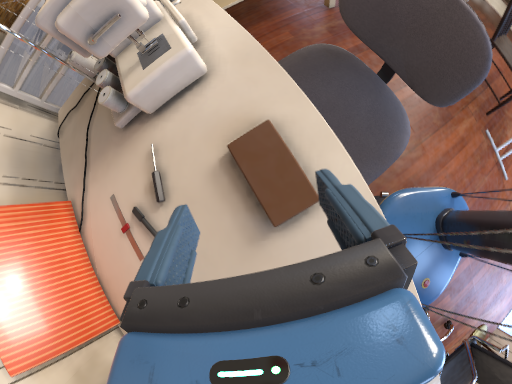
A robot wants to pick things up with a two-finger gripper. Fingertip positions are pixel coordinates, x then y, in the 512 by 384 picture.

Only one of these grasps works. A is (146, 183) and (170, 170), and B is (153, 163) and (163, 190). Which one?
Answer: A

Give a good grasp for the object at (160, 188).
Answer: [[150, 176], [165, 170]]

